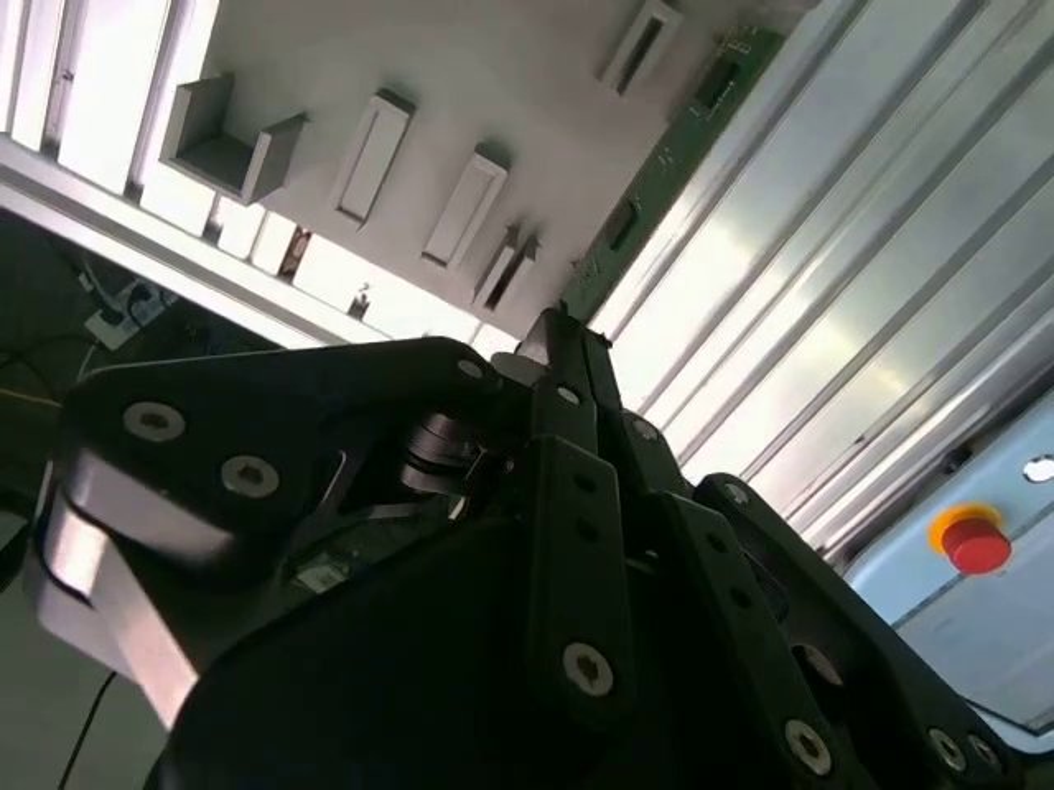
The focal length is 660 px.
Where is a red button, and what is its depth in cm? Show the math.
Position in the image: (975, 543)
Endpoints: (955, 566), (996, 525)
Span in pixels = √((996 − 955)² + (566 − 525)²) = 58 px
Actual span ≈ 2.9 cm
Depth = focal length × actual span / span in pixels = 660 × 2.9 / 58 = 33.0 cm
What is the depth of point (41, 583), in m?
0.081
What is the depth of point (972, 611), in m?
0.387
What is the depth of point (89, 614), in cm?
8.0
